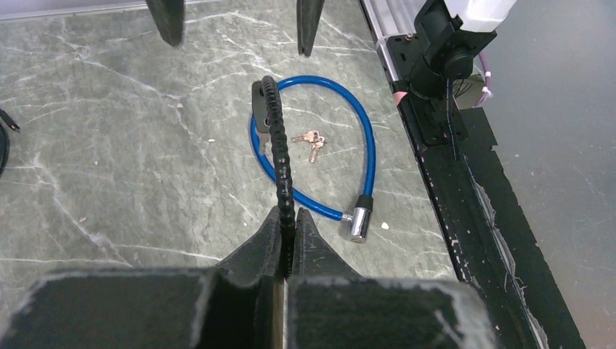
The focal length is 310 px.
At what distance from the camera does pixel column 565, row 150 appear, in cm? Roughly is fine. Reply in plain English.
From where the picture was taken, pixel column 565, row 150 is about 47 centimetres away.

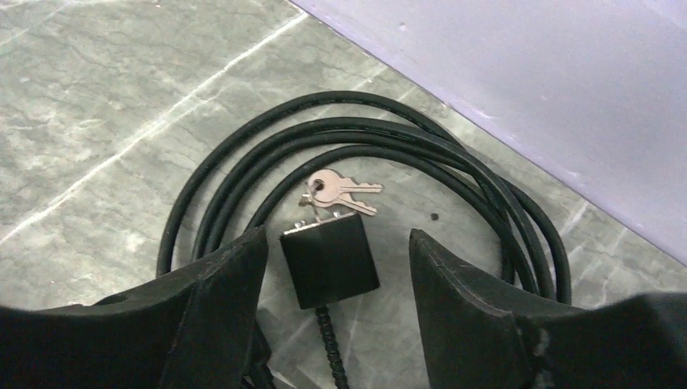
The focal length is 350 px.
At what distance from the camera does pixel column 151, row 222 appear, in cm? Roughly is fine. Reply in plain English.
From where the picture was taken, pixel column 151, row 222 is about 15 centimetres away.

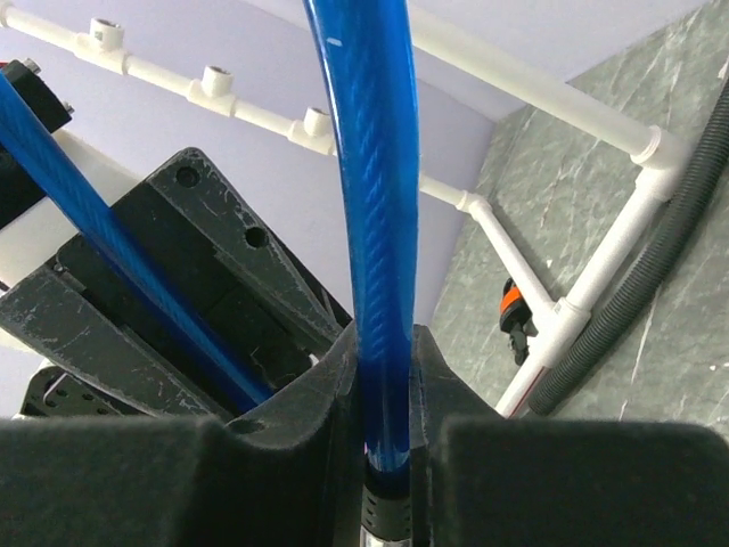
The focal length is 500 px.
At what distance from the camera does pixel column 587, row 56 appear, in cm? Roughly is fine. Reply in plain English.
From where the picture was taken, pixel column 587, row 56 is about 61 centimetres away.

